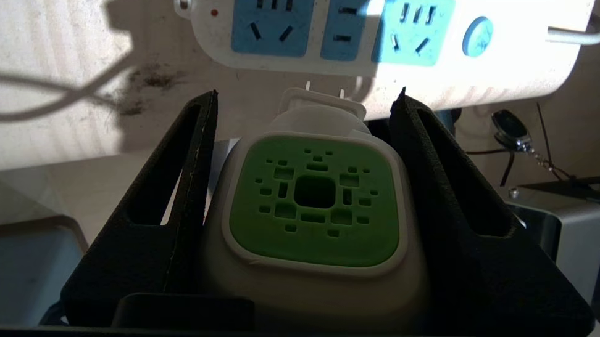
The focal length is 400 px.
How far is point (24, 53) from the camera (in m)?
0.205
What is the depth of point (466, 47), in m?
0.195
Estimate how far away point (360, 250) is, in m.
0.077
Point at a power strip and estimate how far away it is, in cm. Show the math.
Pixel: (291, 11)
Opposite edges: (175, 1), (548, 30)
Span in the image = √((548 - 175)² + (30 - 1)²) = 374 px
True span ≈ 18.4 cm
Distance = focal length · true span / span in the image = 400 · 18.4 / 374 = 19.7 cm
